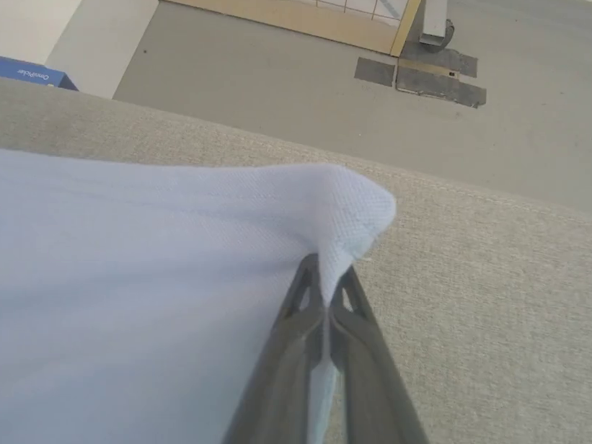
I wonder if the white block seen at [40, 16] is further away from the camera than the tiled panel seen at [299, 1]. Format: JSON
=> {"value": false}
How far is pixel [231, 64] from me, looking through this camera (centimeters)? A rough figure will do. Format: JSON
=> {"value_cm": 66}
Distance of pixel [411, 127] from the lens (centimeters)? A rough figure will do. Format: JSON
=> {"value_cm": 63}
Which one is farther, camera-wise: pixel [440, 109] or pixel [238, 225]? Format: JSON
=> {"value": "pixel [440, 109]"}
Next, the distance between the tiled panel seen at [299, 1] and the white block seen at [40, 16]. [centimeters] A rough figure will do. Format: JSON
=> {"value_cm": 39}
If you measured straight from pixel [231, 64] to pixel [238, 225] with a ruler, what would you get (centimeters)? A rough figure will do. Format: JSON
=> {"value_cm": 58}
